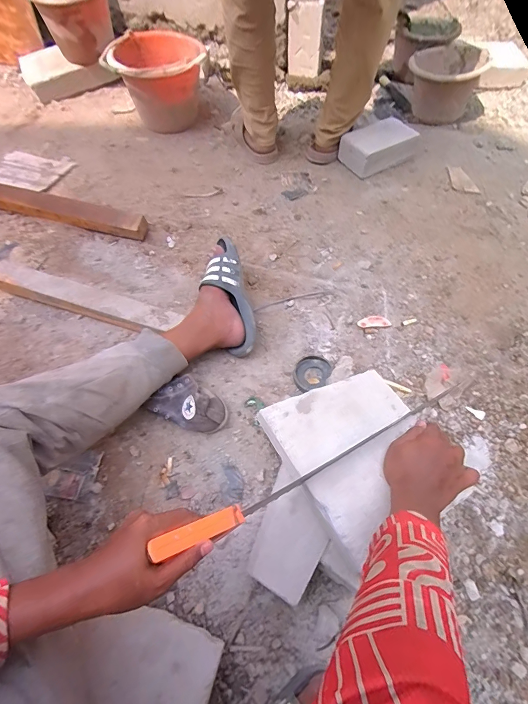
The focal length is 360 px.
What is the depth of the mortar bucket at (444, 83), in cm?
122.4
